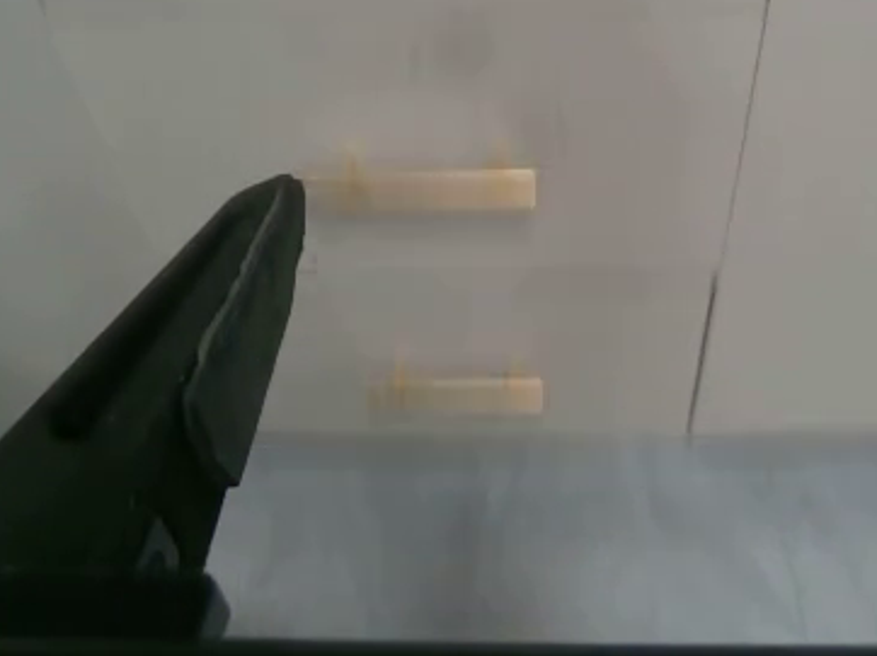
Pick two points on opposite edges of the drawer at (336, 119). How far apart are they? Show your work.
Actual size ≈ 38.9 cm
Edge pixels: (95, 119), (742, 119)
Size in the image = 742 − 95 = 647 px
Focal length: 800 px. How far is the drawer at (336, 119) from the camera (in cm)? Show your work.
Depth = focal length × actual size / size in the image = 800 × 38.9 / 647 = 48.1 cm
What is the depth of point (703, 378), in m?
0.673
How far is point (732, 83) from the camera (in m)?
0.463
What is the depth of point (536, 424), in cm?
72.5
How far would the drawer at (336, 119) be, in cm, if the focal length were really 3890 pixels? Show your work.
Depth = focal length × actual size / size in the image = 3890 × 38.9 / 647 = 233.9 cm
